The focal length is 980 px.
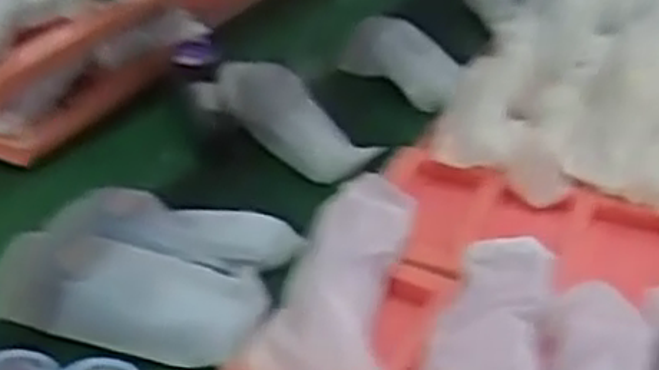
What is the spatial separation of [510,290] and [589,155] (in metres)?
0.24

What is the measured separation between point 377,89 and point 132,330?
0.48 meters

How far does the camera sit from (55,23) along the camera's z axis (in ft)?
3.13

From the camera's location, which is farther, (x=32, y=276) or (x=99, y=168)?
(x=99, y=168)

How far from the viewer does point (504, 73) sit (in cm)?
94.3

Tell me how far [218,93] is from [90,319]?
353mm

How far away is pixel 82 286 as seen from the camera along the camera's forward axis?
0.69m

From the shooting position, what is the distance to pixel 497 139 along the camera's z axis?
856 mm

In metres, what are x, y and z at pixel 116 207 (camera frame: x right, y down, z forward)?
(-0.163, 0.017, 0.758)

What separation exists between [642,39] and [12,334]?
0.64 metres

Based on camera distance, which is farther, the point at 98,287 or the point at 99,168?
the point at 99,168

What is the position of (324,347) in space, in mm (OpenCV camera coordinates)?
(-3, 105, 632)

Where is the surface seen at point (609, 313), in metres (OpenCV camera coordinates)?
(0.182, 0.083, 0.632)

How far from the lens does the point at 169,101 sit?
3.253 feet

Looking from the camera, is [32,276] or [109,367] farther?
[32,276]

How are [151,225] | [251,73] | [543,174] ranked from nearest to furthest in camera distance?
1. [151,225]
2. [543,174]
3. [251,73]

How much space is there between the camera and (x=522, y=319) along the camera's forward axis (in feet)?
2.11

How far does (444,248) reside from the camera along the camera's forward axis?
76.1cm

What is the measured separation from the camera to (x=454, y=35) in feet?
3.75

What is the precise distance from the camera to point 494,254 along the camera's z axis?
66.6cm

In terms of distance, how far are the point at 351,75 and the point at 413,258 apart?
38.8 cm

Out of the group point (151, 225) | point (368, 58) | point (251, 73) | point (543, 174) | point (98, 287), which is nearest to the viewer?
point (98, 287)

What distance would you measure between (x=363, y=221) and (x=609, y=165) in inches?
10.47
